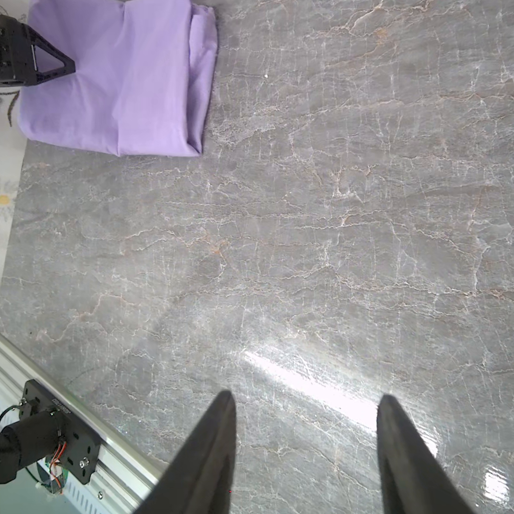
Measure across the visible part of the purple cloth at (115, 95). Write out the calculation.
Actual span: about 21.8 cm
Edge pixels: (111, 153), (124, 2)
Span in pixels = sqrt((124 - 111)^2 + (153 - 2)^2) = 152 px
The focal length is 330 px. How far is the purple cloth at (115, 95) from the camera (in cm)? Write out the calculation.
Depth = focal length * actual span / span in pixels = 330 * 21.8 / 152 = 47.3 cm
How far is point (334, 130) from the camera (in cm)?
36.4
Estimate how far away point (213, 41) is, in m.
0.443
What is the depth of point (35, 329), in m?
0.600
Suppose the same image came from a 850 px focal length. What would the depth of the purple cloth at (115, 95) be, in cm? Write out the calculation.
Depth = focal length * actual span / span in pixels = 850 * 21.8 / 152 = 121.9 cm
